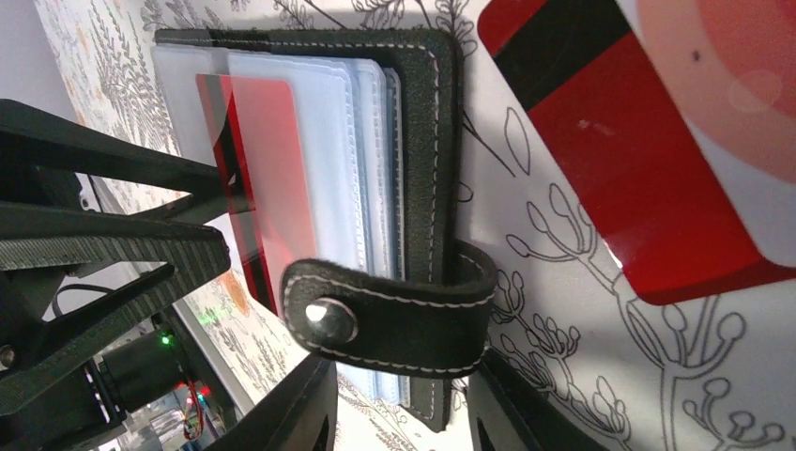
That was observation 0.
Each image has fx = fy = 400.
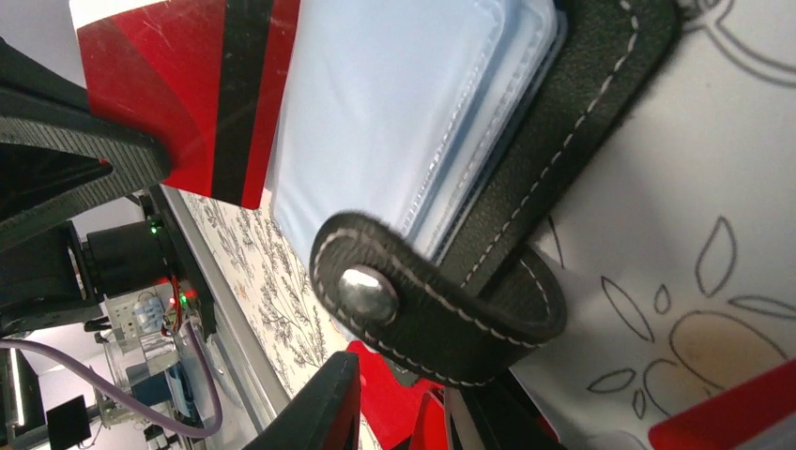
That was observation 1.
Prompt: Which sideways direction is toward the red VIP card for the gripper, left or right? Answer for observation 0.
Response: right

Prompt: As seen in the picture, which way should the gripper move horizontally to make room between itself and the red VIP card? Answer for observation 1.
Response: right

